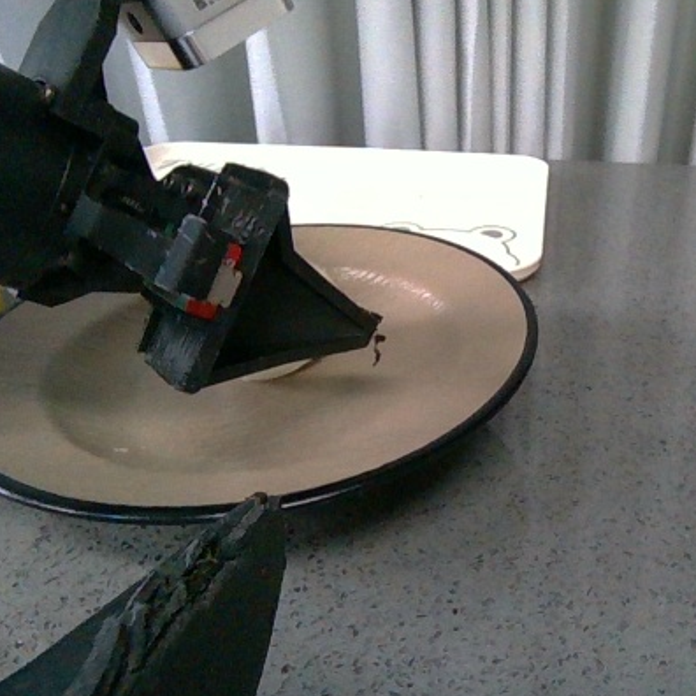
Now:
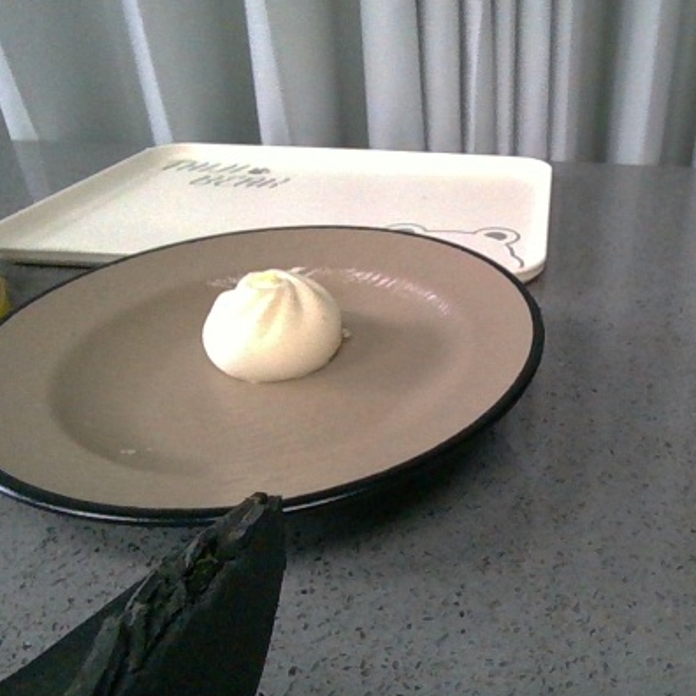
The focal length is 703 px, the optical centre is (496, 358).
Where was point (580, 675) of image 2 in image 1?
[573, 672]
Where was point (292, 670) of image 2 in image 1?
[285, 668]
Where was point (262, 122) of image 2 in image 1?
[259, 121]
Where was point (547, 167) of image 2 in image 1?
[544, 165]
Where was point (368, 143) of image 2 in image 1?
[364, 141]
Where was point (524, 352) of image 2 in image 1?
[518, 349]
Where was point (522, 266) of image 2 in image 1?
[518, 264]
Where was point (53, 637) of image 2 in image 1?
[46, 635]
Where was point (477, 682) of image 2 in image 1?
[470, 679]
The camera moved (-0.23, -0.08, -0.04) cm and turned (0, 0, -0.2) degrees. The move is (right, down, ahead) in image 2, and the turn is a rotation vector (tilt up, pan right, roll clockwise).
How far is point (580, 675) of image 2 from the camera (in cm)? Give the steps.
Same point in image 1: (573, 672)
Lens distortion: small
Corrected for the turn = (573, 672) rotated by (0, 0, 0.2) degrees = (572, 672)
Shift in x = 572 − 580 = -8 px, too small to triangulate
Depth ≈ 20.5 cm
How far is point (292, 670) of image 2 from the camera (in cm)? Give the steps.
Same point in image 1: (285, 668)
Lens distortion: small
Corrected for the turn = (285, 668) rotated by (0, 0, 0.2) degrees = (284, 667)
Shift in x = 284 − 292 = -8 px, too small to triangulate
Depth ≈ 20.5 cm
